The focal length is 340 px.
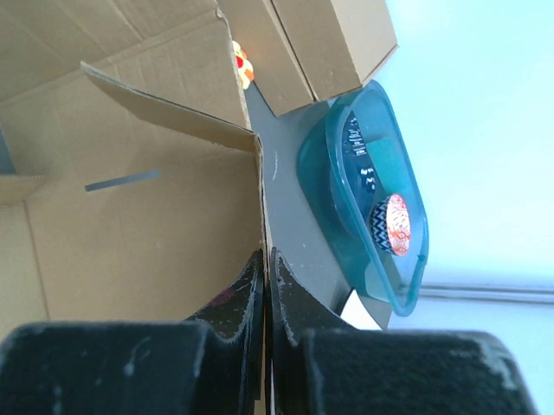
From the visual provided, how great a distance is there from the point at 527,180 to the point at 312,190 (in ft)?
1.21

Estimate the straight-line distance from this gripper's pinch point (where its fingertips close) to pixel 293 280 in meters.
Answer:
0.04

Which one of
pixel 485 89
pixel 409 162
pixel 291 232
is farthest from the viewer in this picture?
pixel 409 162

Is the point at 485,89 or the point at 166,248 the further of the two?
the point at 485,89

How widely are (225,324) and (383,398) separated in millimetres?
49

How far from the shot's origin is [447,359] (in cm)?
3.2

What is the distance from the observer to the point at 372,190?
23.38 inches

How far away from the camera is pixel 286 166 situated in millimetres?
471

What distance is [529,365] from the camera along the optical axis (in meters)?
0.57

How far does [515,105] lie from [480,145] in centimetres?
7.8

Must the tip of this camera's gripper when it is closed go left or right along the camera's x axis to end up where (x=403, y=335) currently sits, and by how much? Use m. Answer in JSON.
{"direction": "right", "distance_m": 0.016}

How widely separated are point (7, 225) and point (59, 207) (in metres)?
0.04

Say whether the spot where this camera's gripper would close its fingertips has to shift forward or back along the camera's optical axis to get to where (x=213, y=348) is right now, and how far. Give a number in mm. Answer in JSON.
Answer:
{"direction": "back", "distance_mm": 115}

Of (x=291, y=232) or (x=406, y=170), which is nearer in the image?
(x=291, y=232)

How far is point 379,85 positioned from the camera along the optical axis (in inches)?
21.40

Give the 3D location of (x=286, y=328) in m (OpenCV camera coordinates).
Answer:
(0.002, 0.024, 0.070)

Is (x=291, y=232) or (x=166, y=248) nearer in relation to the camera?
(x=166, y=248)

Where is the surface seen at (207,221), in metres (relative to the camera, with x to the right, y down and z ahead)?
(-0.037, 0.006, 0.181)

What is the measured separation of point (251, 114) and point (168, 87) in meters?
0.26

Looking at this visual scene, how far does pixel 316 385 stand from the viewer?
0.101 feet

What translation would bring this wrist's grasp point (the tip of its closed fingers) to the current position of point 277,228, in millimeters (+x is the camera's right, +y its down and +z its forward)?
(4, 4, 294)

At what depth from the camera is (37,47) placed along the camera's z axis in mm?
176

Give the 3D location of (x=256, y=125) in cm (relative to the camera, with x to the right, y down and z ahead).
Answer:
(-2.6, -10.7, 43.0)

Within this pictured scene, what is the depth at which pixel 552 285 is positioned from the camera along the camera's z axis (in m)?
0.64

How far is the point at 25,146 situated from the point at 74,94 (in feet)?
0.17

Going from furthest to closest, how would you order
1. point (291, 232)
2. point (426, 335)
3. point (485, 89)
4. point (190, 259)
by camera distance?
point (485, 89) → point (291, 232) → point (190, 259) → point (426, 335)

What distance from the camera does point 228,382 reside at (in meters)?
0.05
